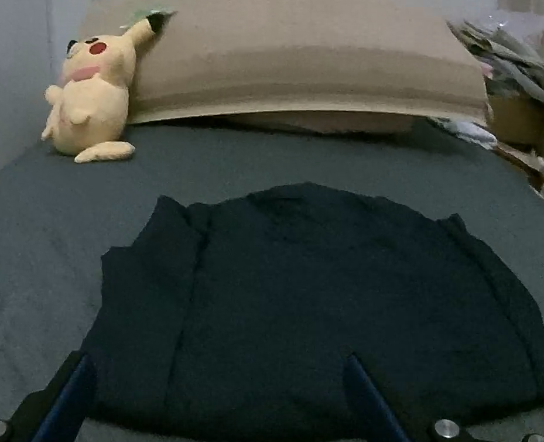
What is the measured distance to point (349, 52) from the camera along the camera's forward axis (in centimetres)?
75.8

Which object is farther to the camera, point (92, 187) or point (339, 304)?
point (92, 187)

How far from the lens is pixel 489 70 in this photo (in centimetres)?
133.0

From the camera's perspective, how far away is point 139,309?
0.818 feet

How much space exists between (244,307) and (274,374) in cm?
6.2

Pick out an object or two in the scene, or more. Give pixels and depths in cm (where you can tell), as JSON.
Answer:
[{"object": "pillow", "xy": [311, 120], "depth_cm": 86.0}, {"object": "cardboard", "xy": [294, 45], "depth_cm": 76.4}, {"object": "plush toy", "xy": [93, 104], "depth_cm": 60.6}, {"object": "clutter", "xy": [505, 57]}, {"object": "folded garment", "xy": [322, 319], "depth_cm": 27.3}]

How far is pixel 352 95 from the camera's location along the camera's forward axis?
2.638 ft

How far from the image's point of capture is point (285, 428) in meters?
0.209

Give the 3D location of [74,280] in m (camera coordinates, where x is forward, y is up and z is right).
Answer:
(0.350, -0.063, -0.215)

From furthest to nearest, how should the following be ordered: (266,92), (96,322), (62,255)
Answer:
(266,92), (62,255), (96,322)

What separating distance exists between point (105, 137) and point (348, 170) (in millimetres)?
479

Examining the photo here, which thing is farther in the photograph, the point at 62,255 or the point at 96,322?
the point at 62,255

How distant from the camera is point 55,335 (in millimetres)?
282

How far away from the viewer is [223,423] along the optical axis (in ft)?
0.657

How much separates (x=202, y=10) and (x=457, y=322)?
87.2cm

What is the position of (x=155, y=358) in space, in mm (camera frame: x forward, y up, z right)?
(216, -90, -75)

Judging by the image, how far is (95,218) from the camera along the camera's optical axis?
458 mm

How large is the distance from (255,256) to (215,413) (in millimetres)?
154
